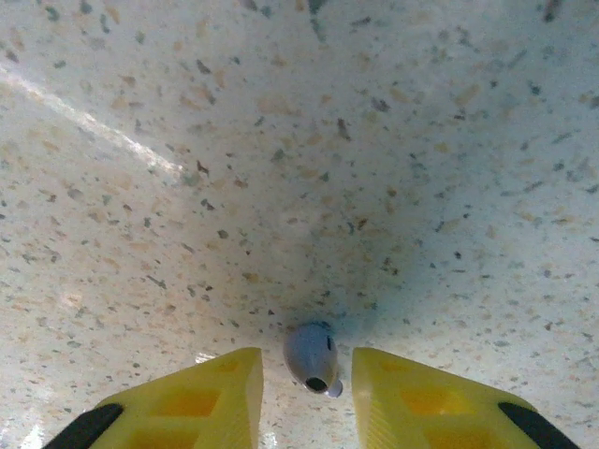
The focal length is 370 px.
Query: What is the distance between the camera and the surface at (246, 173) (cm)? Round it. Answer in JSON.
Result: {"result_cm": 7}
Query: Quick one: the surface at (501, 332) or the surface at (49, 421), which is farther out from the camera? Answer in JSON.
Result: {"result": "surface at (49, 421)"}
Query: How much is the distance from the surface at (124, 198) to the surface at (556, 149) (cm)? Round it. Answer in JSON.
Result: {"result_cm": 8}
Query: Tell me how far into the scene the surface at (124, 198) sits, measured from the camera. Give it in cm. Round it. Answer in JSON.
Result: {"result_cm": 7}
Query: Tell me the distance from the viewpoint to the surface at (295, 101). Give it in cm. Round it. Answer in JSON.
Result: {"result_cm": 6}
Query: Work out how far the surface at (49, 421) is from the surface at (74, 178). Give it in cm. Round it. Answer in JSON.
Result: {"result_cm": 11}
